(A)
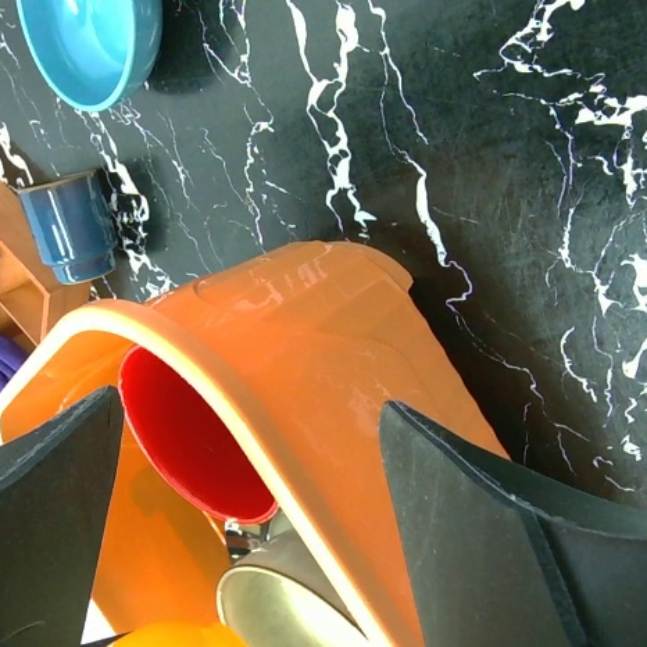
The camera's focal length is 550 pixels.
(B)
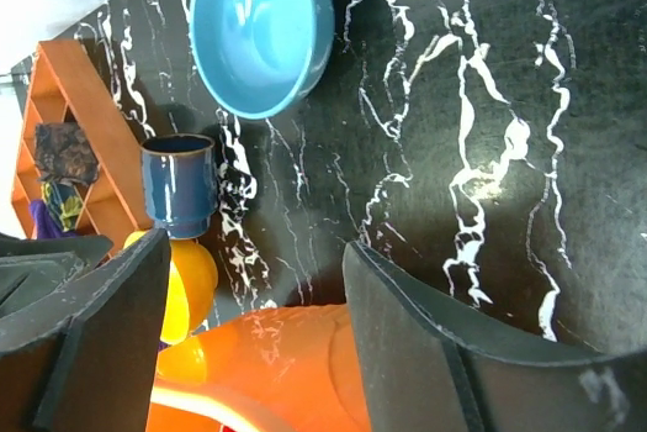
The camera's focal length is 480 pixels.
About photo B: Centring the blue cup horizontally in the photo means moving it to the right.
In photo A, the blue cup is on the left.
